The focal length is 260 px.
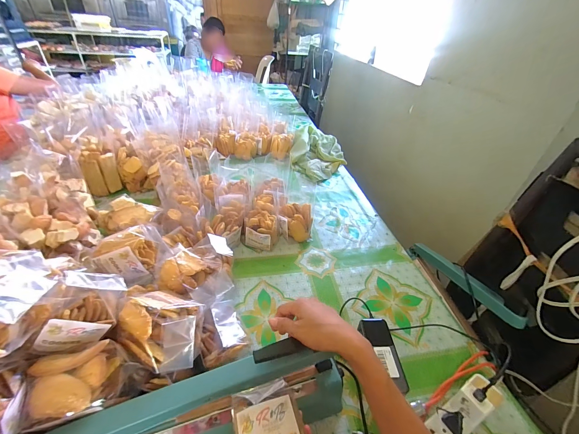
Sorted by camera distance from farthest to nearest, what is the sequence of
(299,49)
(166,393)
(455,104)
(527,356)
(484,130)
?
(299,49), (455,104), (484,130), (527,356), (166,393)

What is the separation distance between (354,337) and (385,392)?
0.06 m

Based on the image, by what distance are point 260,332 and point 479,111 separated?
1097mm

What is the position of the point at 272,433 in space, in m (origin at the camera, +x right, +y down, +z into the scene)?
(-0.020, 0.252, 0.306)

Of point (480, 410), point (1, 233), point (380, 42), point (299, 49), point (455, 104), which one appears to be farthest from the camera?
point (299, 49)

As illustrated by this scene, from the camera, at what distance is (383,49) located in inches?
67.17

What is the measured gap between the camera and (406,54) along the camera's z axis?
5.026 ft

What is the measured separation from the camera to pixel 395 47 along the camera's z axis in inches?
63.72

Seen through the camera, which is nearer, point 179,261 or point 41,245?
point 179,261

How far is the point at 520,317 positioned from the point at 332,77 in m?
2.01

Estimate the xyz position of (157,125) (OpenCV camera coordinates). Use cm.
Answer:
(-55.7, -38.6, 111.2)

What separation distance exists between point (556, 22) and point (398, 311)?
882 millimetres

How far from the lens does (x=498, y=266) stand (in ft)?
2.41

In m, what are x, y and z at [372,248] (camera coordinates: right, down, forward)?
(0.235, 0.089, 0.744)

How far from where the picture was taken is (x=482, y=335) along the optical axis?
696 mm

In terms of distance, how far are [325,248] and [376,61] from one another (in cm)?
151.4

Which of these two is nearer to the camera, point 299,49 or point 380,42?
point 380,42

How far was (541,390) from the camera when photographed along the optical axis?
563mm

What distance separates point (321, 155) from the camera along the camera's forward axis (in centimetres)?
113.6

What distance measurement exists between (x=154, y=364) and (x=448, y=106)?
1363 mm

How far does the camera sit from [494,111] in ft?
3.02

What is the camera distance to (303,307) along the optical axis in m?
0.36

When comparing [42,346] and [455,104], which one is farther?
[455,104]
